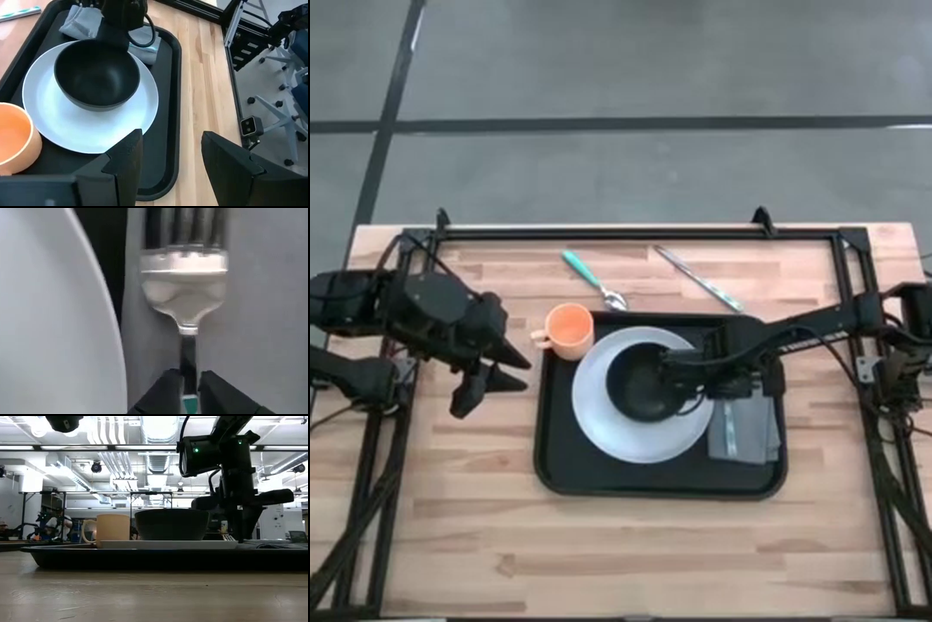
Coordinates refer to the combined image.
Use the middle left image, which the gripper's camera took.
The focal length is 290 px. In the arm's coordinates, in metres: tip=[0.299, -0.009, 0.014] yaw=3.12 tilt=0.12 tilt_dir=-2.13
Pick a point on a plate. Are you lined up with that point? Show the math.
Plate: at (3, 312)
Spot straight below the gripper: (189, 368)
Gap right in the picture ≈ -0.078 m
Gap up in the picture ≈ 0.025 m
Picture right, in the arm's axes = (cos(yaw), sin(yaw)) = (cos(3.12), sin(3.12)) = (-1.000, 0.022)
Picture up, in the arm's axes = (-sin(yaw), cos(yaw)) = (-0.022, -1.000)
Move = gap right × picture right + gap up × picture up = -0.078 × (-1.000, 0.022) + 0.025 × (-0.022, -1.000) = (0.077, -0.027) m
New position = tip + move = (0.299, -0.009) + (0.077, -0.027) = (0.376, -0.036) m
Length of the move = √(0.077² + (-0.027)²) = 0.082 m
Lined up (within 0.02 m)? 0.082 ≥ 0.02, so no
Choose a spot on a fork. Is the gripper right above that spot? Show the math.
Fork: at (185, 277)
Spot straight below the gripper: (189, 368)
Gap right in the picture ≈ -0.005 m
Gap up in the picture ≈ 0.040 m
Picture right, in the arm's axes = (cos(yaw), sin(yaw)) = (cos(3.12), sin(3.12)) = (-1.000, 0.022)
Picture up, in the arm's axes = (-sin(yaw), cos(yaw)) = (-0.022, -1.000)
Move = gap right × picture right + gap up × picture up = -0.005 × (-1.000, 0.022) + 0.040 × (-0.022, -1.000) = (0.004, -0.040) m
New position = tip + move = (0.299, -0.009) + (0.004, -0.040) = (0.303, -0.049) m
Length of the move = √(0.004² + (-0.040)²) = 0.040 m
Lined up (within 0.02 m)? 0.040 ≥ 0.02, so no
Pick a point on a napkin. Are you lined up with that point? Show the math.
Napkin: at (300, 294)
Spot straight below the gripper: (189, 368)
Gap right in the picture ≈ 0.047 m
Gap up in the picture ≈ 0.032 m
Picture right, in the arm's axes = (cos(yaw), sin(yaw)) = (cos(3.12), sin(3.12)) = (-1.000, 0.022)
Picture up, in the arm's axes = (-sin(yaw), cos(yaw)) = (-0.022, -1.000)
Move = gap right × picture right + gap up × picture up = 0.047 × (-1.000, 0.022) + 0.032 × (-0.022, -1.000) = (-0.048, -0.031) m
New position = tip + move = (0.299, -0.009) + (-0.048, -0.031) = (0.251, -0.040) m
Length of the move = √((-0.048)² + (-0.031)²) = 0.057 m
Lined up (within 0.02 m)? 0.057 ≥ 0.02, so no
